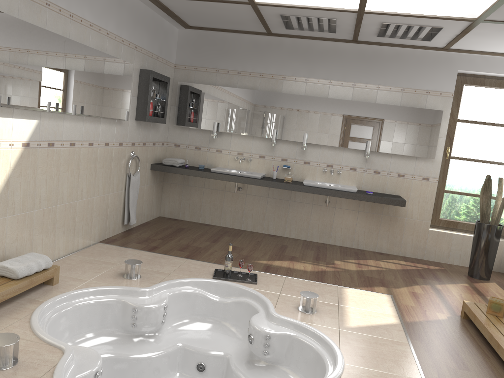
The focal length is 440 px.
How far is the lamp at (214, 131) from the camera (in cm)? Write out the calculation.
Endpoints: (216, 121), (213, 138)
True size: about 22.6 cm
Size in the image = sqrt((216 - 213)^2 + (138 - 121)^2) = 17 px
Distance from the camera = focal length * true size / size in the image = 440 * 22.6 / 17 = 584.9 cm
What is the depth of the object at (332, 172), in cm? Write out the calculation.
Endpoints: (322, 170), (341, 172)
True size: about 24.8 cm
Size in the image = sqrt((341 - 322)^2 + (172 - 170)^2) = 19 px
Distance from the camera = focal length * true size / size in the image = 440 * 24.8 / 19 = 574.3 cm
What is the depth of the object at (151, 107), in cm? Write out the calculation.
Endpoints: (152, 100), (150, 116)
True size: about 19.1 cm
Size in the image = sqrt((152 - 150)^2 + (116 - 100)^2) = 16 px
Distance from the camera = focal length * true size / size in the image = 440 * 19.1 / 16 = 525.2 cm
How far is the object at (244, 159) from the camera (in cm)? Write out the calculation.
Endpoints: (234, 158), (251, 160)
True size: about 23.4 cm
Size in the image = sqrt((251 - 234)^2 + (160 - 158)^2) = 17 px
Distance from the camera = focal length * true size / size in the image = 440 * 23.4 / 17 = 605.6 cm
